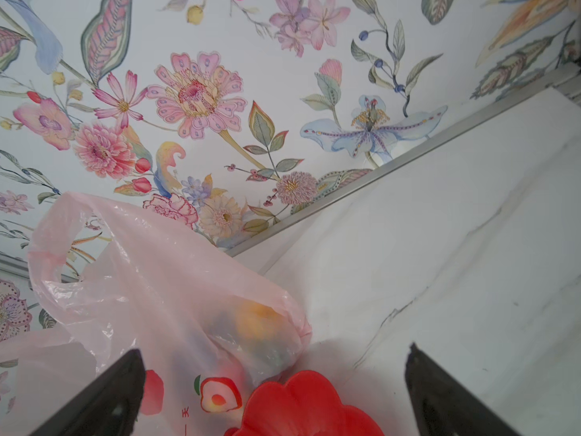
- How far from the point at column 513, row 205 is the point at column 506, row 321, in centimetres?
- Close to 13.3 centimetres.
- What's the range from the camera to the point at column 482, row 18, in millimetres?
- 369 millimetres or so.
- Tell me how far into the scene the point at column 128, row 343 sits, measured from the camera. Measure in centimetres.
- That's 29.8 centimetres.
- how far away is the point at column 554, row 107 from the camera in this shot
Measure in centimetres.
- Around 37.0 centimetres.
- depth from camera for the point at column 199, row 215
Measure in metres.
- About 0.612 metres from the camera.
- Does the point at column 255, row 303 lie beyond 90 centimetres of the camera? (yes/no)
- no
